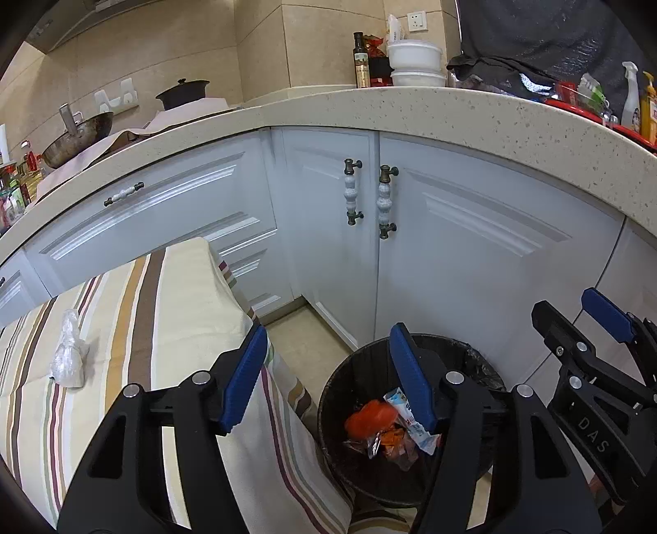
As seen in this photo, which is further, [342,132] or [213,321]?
[342,132]

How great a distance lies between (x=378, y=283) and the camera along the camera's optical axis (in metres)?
0.498

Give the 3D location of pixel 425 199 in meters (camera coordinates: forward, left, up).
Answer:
(0.316, -0.128, 0.089)

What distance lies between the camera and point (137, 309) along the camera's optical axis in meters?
0.231

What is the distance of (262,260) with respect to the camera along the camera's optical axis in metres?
0.800

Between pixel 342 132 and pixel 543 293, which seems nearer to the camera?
pixel 543 293

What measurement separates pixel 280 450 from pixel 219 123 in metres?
0.641

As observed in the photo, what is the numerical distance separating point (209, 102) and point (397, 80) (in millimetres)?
585

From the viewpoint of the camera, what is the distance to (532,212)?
0.193m

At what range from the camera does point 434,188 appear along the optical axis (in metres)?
0.296

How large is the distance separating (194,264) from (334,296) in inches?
18.33

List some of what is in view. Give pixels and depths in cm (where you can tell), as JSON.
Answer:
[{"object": "striped tablecloth", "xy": [173, 329], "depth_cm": 20.6}, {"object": "speckled countertop", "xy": [452, 111], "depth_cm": 19.6}, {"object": "crumpled clear plastic bag", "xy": [70, 353]}, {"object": "black-lined trash bin", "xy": [329, 411], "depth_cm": 31.9}, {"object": "wok", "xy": [78, 136]}]

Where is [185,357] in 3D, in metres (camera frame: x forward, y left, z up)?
(0.179, 0.121, -0.078)

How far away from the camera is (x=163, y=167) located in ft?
1.585

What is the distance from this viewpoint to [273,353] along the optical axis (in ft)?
0.919

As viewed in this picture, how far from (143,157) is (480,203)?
25.80 inches

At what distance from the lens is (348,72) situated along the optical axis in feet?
2.255

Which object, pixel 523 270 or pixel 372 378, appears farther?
pixel 372 378
